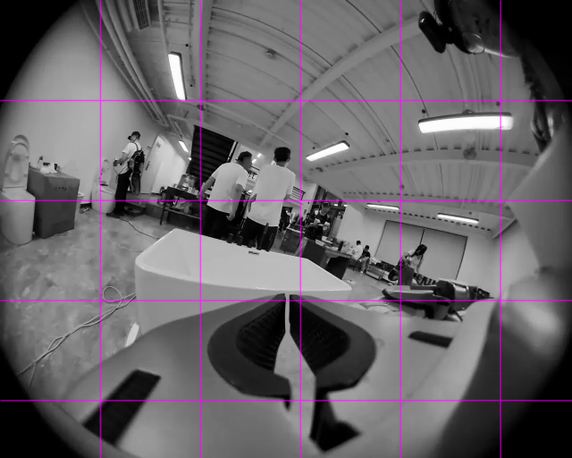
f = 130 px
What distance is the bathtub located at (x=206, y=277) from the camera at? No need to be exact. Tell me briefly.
0.5 meters or so.
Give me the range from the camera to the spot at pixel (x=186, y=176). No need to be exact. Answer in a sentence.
That's 3.6 meters.
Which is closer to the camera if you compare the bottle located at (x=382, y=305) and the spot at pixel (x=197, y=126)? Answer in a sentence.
The nearer one is the bottle located at (x=382, y=305).
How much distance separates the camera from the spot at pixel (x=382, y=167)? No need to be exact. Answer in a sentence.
It's 2.7 meters away.
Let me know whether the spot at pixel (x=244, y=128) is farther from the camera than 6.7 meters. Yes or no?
no
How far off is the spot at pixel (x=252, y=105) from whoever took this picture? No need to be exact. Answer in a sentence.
Its depth is about 2.1 meters.
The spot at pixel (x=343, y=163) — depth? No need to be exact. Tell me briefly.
3.3 meters or so.
